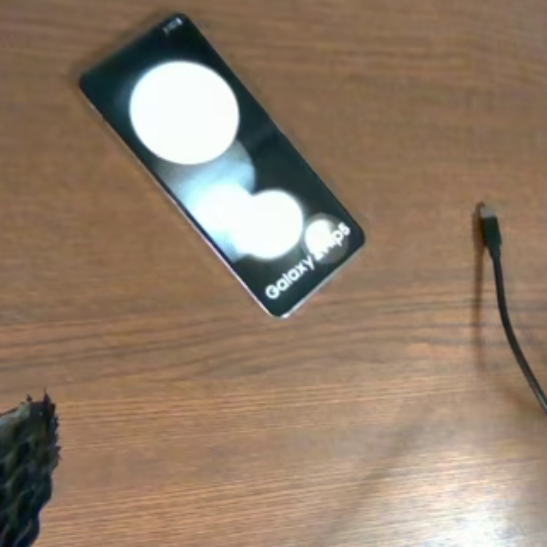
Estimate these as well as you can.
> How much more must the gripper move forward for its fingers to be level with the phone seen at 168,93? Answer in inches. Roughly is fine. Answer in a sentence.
Along the gripper's pointing direction, the phone seen at 168,93 lies ahead of the fingertips by 9 inches.
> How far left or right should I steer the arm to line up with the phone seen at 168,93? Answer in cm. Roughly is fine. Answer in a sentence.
Lining my fingers up with the phone seen at 168,93 takes a sideways move of 8 centimetres to the left.
